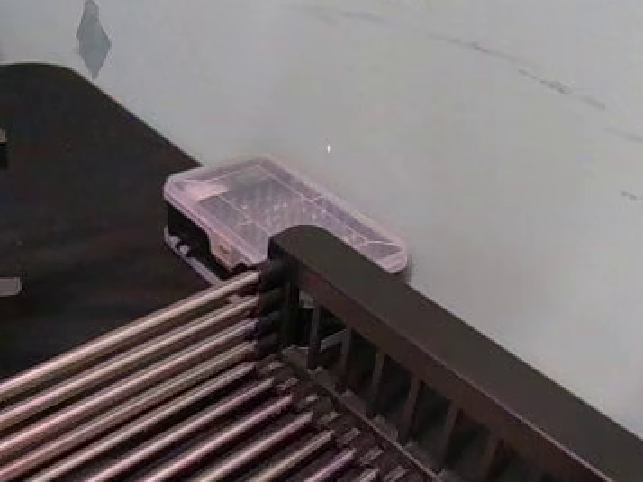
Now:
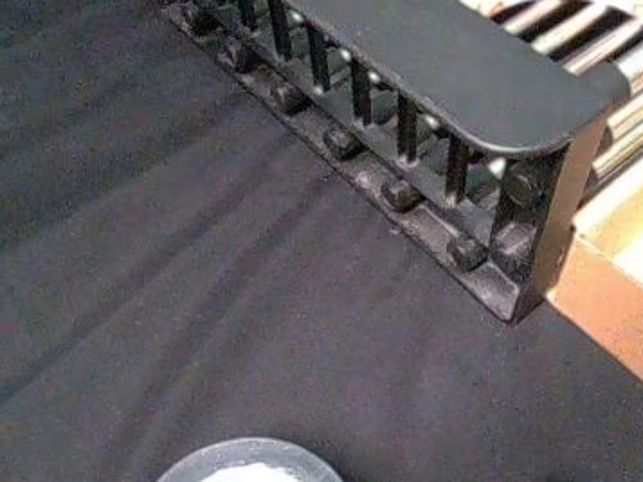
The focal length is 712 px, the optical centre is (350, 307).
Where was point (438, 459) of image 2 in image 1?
out of view
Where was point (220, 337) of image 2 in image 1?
out of view
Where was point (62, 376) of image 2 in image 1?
out of view
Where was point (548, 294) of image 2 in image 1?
out of view
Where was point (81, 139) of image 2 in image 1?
out of view
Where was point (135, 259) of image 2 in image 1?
out of view
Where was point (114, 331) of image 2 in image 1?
out of view
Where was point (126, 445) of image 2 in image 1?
out of view
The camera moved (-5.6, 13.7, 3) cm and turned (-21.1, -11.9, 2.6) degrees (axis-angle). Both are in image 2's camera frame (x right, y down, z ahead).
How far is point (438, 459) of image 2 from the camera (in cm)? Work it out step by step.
Match in image 1: out of view, so can't triangulate
Estimated depth ≈ 20.3 cm
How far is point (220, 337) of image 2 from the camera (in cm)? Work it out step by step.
Match in image 1: out of view, so can't triangulate
Estimated depth ≈ 22.9 cm
